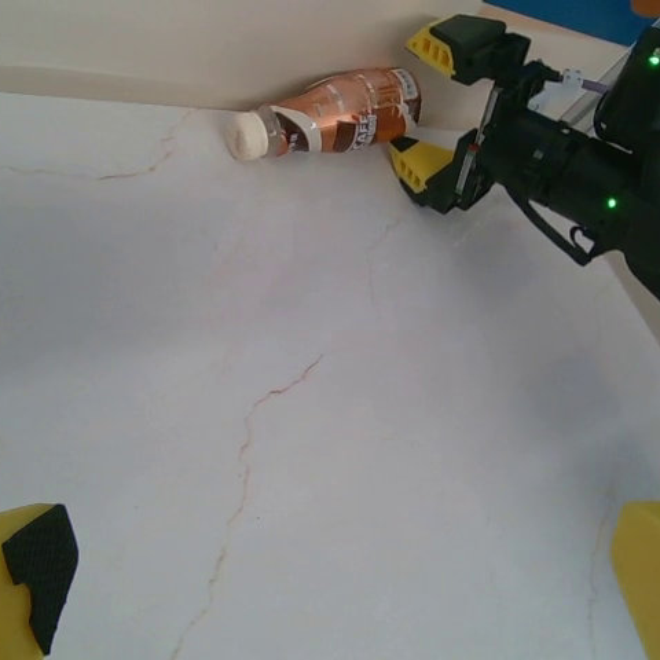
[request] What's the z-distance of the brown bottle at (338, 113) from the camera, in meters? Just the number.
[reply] 0.409
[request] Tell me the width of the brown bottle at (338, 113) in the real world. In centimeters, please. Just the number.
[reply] 5.6
